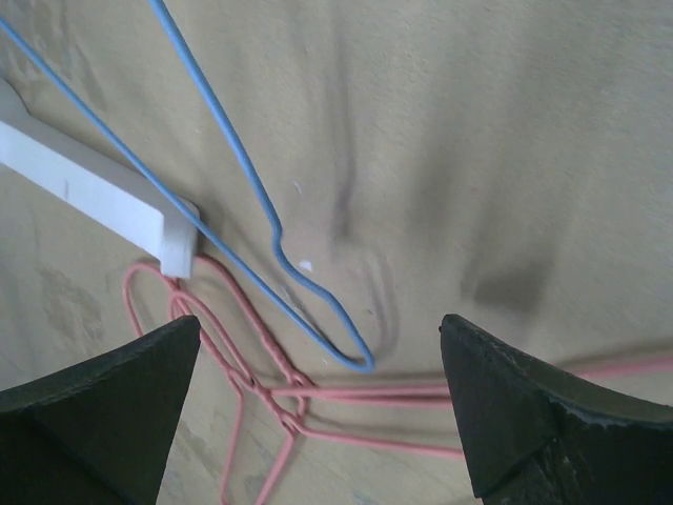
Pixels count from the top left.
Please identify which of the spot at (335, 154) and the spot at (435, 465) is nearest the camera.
spot at (335, 154)
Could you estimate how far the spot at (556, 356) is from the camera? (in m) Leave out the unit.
0.152
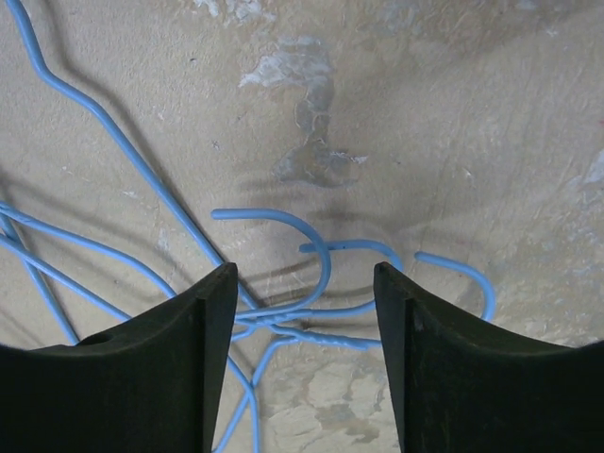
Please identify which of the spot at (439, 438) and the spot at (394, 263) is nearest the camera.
spot at (439, 438)
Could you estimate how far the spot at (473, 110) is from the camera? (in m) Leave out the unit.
0.136
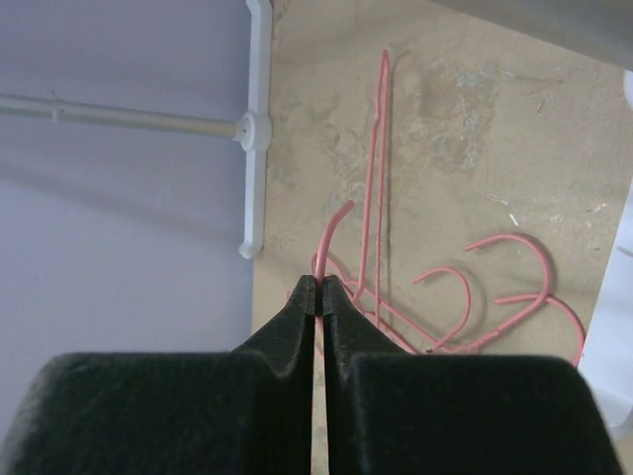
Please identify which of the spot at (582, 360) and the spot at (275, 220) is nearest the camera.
spot at (582, 360)
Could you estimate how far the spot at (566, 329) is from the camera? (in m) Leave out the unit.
0.240
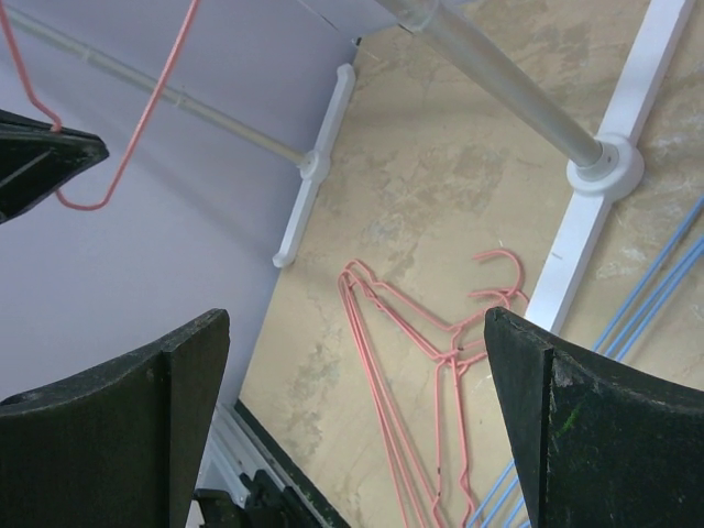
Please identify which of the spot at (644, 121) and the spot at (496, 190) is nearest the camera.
spot at (644, 121)
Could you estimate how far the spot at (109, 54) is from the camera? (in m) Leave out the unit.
0.606
